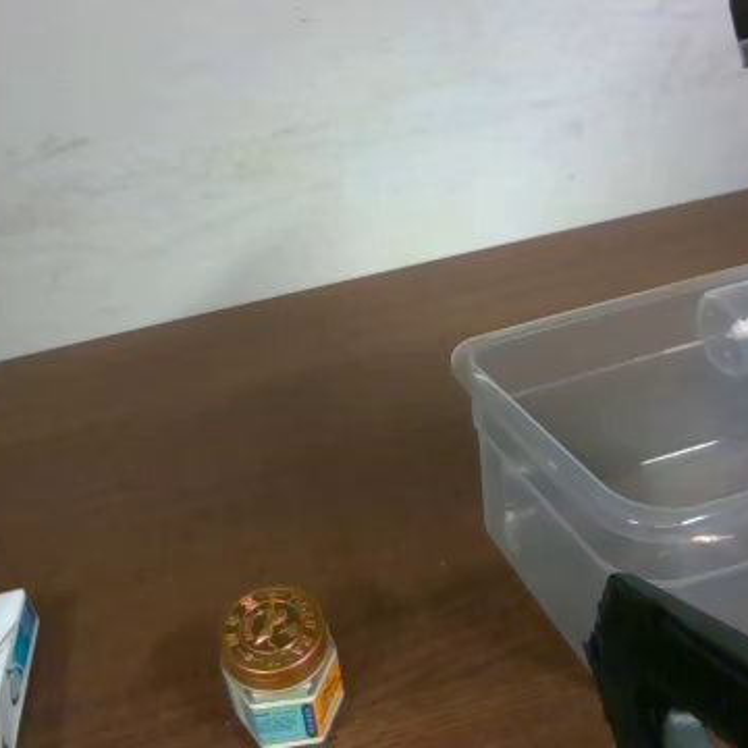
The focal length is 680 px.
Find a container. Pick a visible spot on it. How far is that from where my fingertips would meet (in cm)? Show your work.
Where the fingertips would meet: at (268, 614), depth ≈ 9.5 cm
Container: at (279, 647), depth ≈ 23.7 cm
Ahead = object depth - fingertip depth = 23.7 - 9.5 = 14.2 cm
Right of the fingertips ≈ 0.2 cm
Down from the fingertips ≈ 6.2 cm
Distance = sqrt(ahead^2 + right^2 + down^2) = sqrt(14.2^2 + 0.2^2 + 6.2^2) = 15.5 cm
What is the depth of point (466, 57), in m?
0.574
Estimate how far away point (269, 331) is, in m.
0.575
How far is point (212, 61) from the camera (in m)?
0.540
